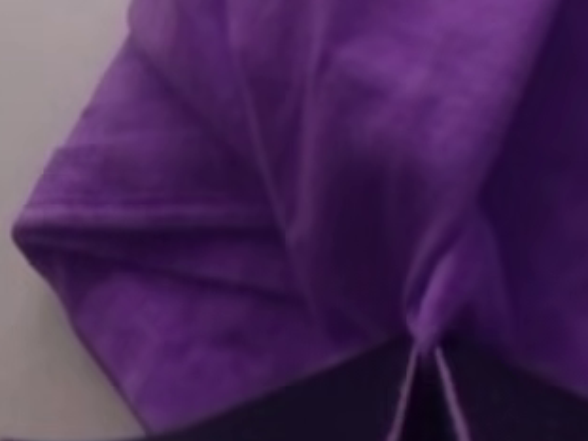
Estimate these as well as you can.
1. 40 cm: is the point at <17, 281> farther than that from the camera? True or false?
False
2. Guess how far the point at <271, 52> is from the lens. (Unit: centimeters)
14.1
3. How far from the camera would you say the point at <25, 86> is in centimeters?
22.2
4. How much farther from the camera is the point at <2, 233> than the point at <517, 228> in centimeters?
8.1
5. Is the point at <547, 334> farther from the camera than the point at <29, 235>? True or false?
False
